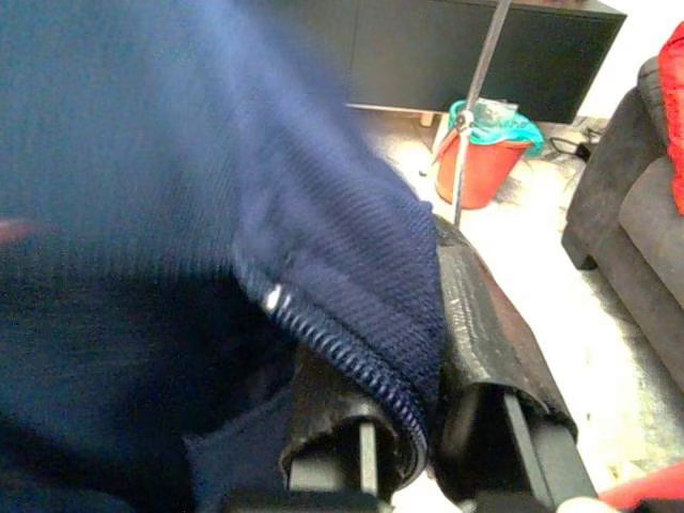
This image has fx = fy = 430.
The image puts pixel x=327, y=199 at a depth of 63mm.
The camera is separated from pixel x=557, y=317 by 973mm.
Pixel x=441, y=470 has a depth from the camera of 63mm.
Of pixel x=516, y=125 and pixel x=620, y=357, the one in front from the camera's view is pixel x=620, y=357.
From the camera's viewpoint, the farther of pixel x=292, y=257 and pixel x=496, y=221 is pixel x=496, y=221.
